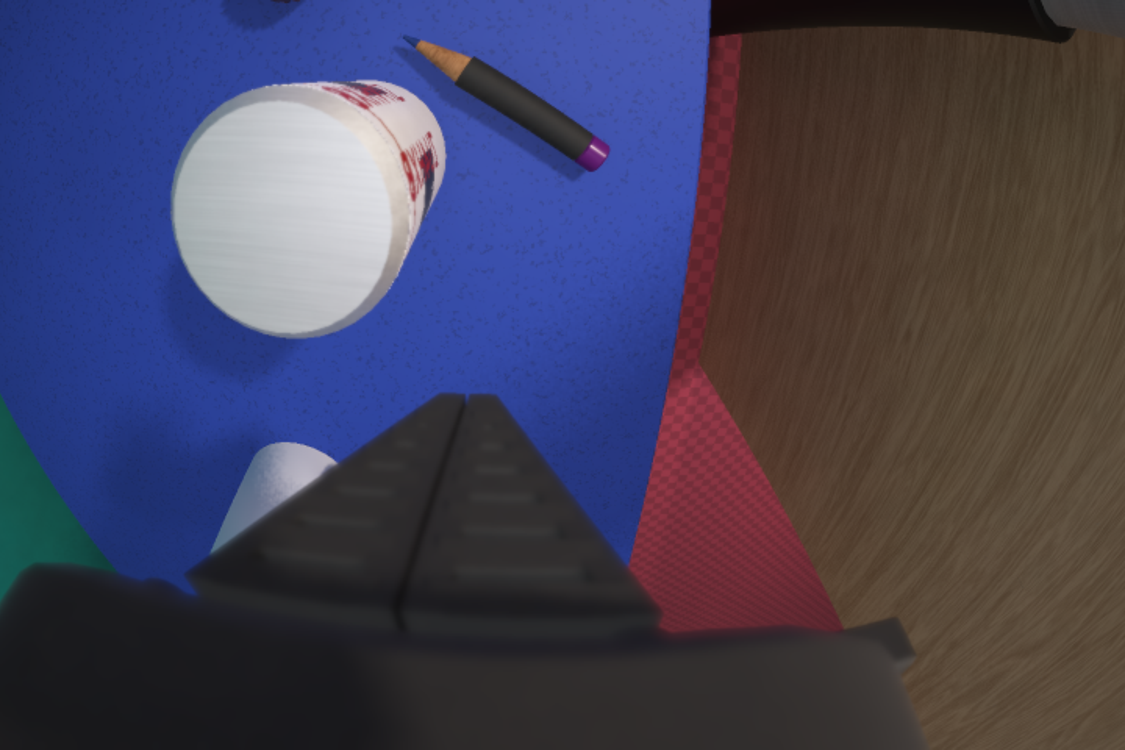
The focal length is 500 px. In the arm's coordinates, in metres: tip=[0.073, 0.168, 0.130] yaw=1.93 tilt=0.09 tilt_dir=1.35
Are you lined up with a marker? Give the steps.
Marker: pixel (517, 103)
Going straight down, the gripper lands at: (485, 192)
Gap right in the image ≈ 0.015 m
Gap up in the image ≈ 0.042 m
Image right, in the arm's axes = (cos(yaw), sin(yaw)) = (cos(1.93), sin(1.93)) = (-0.352, 0.936)
Image up, in the arm's axes = (-sin(yaw), cos(yaw)) = (-0.936, -0.352)
Move = gap right * image right + gap up * image up = 0.015 * (-0.352, 0.936) + 0.042 * (-0.936, -0.352) = (-0.045, -0.001) m
Target = tip + move = (0.073, 0.168) + (-0.045, -0.001) = (0.028, 0.167) m
Length of the move = sqrt((-0.045)^2 + (-0.001)^2) = 0.045 m
Lined up (within 0.02 m)? 0.045 >= 0.02, so no
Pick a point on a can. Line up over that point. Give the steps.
Can: pixel (305, 202)
Going straight down, the gripper lands at: (485, 192)
Gap right in the image ≈ -0.044 m
Gap up in the image ≈ 0.025 m (measured parallel to the ground, though from here the point appears below the landing spot)
Image right, in the arm's axes = (cos(yaw), sin(yaw)) = (cos(1.93), sin(1.93)) = (-0.352, 0.936)
Image up, in the arm's axes = (-sin(yaw), cos(yaw)) = (-0.936, -0.352)
Move = gap right * image right + gap up * image up = -0.044 * (-0.352, 0.936) + 0.025 * (-0.936, -0.352) = (-0.008, -0.050) m
Target = tip + move = (0.073, 0.168) + (-0.008, -0.050) = (0.065, 0.118) m
Length of the move = sqrt((-0.008)^2 + (-0.050)^2) = 0.051 m
Already lined up (within 0.02 m)? 0.051 >= 0.02, so no
